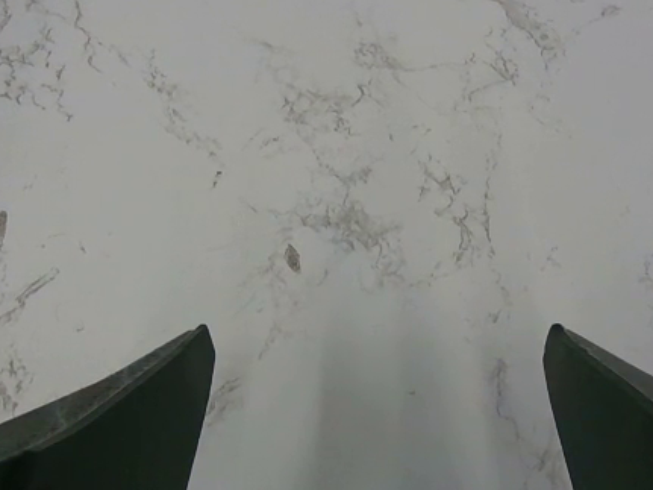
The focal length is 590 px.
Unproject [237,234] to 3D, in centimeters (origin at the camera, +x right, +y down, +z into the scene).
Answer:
(-3.6, -0.4, 25.1)

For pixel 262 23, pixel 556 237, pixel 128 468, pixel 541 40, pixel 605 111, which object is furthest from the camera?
pixel 262 23

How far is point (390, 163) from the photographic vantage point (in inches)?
10.36

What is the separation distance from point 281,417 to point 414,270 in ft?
0.248

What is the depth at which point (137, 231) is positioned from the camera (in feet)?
0.843

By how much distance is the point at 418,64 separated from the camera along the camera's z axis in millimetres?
295

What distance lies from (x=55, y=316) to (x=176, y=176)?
0.251ft

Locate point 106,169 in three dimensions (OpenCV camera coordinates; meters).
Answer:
(-0.098, -0.034, 0.277)

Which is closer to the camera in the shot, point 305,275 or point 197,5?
point 305,275

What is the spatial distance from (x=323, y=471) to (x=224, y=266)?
0.297 feet

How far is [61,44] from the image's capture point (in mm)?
326

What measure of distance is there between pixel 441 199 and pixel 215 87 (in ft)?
0.418

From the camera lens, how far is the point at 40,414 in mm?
98

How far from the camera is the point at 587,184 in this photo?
247mm

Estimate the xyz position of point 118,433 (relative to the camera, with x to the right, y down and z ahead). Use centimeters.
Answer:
(-3.4, 3.1, 10.1)

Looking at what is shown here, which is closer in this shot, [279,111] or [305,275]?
[305,275]

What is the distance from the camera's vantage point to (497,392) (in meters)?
0.204

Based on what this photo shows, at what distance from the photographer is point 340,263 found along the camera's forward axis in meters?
0.239

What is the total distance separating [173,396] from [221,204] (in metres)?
0.143

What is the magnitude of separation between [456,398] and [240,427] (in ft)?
0.250

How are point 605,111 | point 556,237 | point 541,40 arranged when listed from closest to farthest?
point 556,237
point 605,111
point 541,40

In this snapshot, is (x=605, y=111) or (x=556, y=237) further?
(x=605, y=111)

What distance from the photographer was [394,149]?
267mm
